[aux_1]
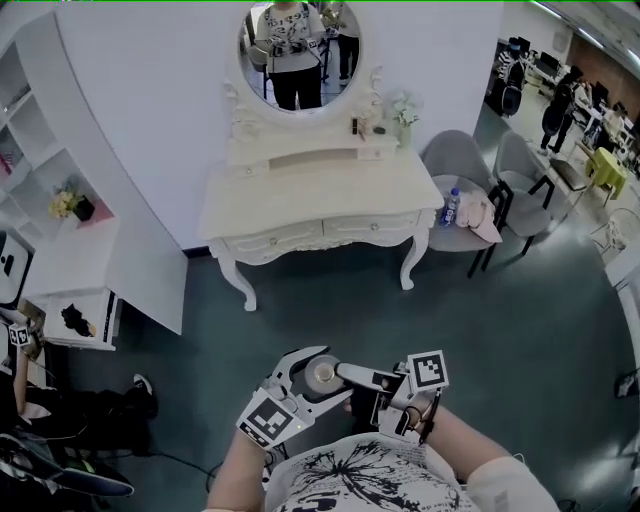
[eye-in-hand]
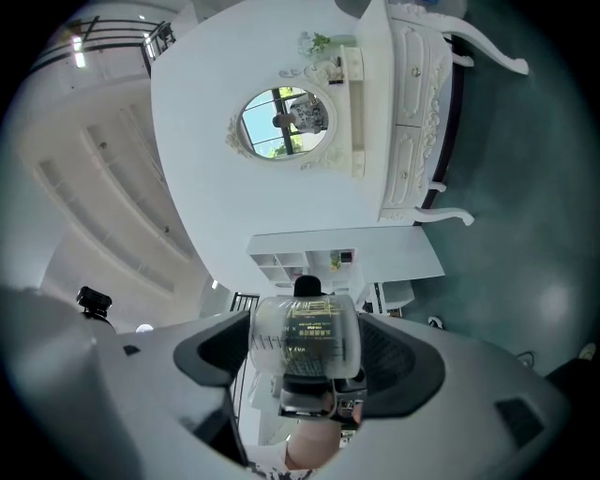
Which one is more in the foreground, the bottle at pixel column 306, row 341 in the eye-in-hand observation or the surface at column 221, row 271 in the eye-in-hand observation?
bottle at pixel column 306, row 341 in the eye-in-hand observation
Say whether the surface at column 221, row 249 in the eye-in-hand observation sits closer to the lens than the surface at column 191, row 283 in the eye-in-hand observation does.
yep
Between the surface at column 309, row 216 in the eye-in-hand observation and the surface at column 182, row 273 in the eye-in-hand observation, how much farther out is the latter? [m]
2.44
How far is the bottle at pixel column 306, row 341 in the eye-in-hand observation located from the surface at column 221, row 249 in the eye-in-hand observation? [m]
2.14
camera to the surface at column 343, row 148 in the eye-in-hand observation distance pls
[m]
0.80
